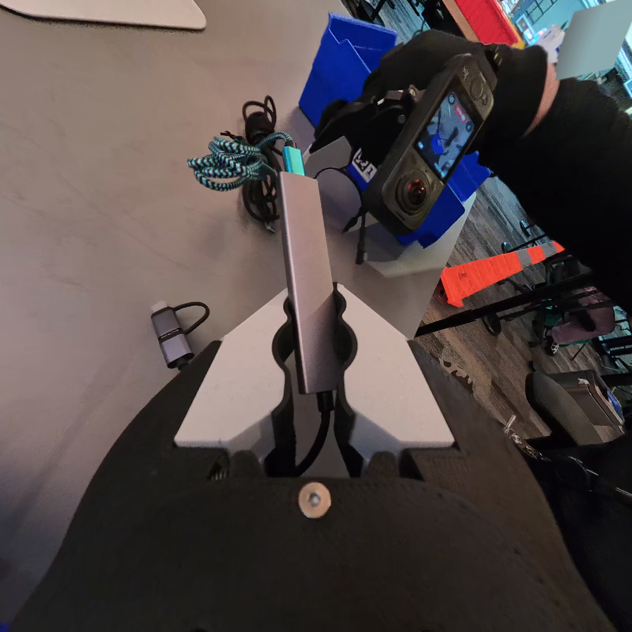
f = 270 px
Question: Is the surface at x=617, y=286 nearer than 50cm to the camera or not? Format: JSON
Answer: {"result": true}

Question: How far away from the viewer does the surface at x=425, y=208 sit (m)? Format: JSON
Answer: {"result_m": 0.174}

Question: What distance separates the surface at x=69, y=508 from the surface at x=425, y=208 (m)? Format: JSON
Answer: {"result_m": 0.272}

